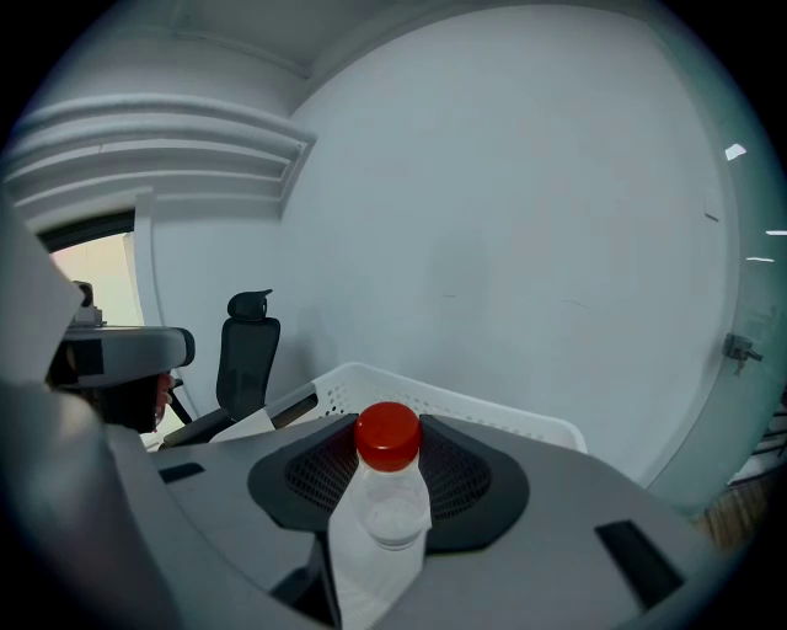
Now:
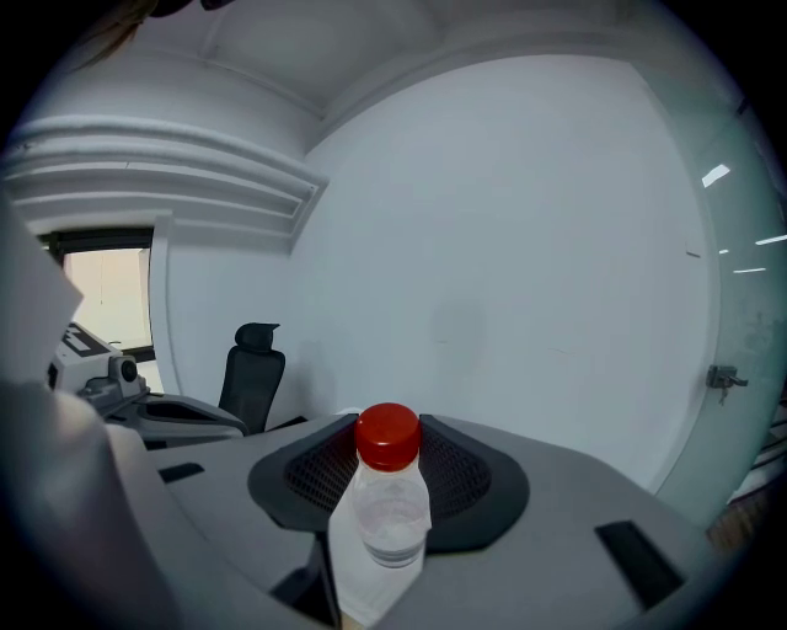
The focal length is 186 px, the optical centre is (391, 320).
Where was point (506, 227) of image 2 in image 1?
[516, 169]
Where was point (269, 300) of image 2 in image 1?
[262, 270]
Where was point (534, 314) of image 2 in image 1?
[549, 264]
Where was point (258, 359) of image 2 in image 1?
[253, 329]
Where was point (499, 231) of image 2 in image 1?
[509, 174]
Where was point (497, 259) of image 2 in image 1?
[507, 203]
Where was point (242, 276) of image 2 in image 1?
[231, 246]
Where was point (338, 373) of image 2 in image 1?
[338, 339]
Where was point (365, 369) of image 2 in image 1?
[366, 332]
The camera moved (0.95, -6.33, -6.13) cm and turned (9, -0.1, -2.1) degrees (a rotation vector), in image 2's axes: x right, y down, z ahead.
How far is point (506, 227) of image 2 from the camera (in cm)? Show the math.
In image 1: (516, 169)
Lens distortion: too large to triangulate
Estimated depth ~ 57.2 cm
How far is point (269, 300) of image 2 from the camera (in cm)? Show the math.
In image 1: (262, 270)
Lens distortion: too large to triangulate
Estimated depth ~ 131.1 cm
